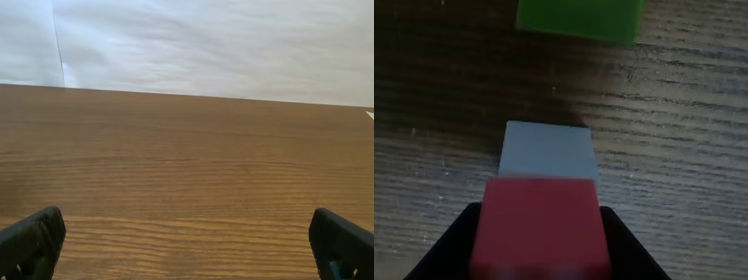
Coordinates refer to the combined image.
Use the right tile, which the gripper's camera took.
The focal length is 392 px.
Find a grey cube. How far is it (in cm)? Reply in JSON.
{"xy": [549, 148], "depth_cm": 10.8}
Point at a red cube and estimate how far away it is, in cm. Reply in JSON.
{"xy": [537, 242], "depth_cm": 7.4}
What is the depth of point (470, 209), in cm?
9.3
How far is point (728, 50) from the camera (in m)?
0.112
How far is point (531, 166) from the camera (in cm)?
10.0
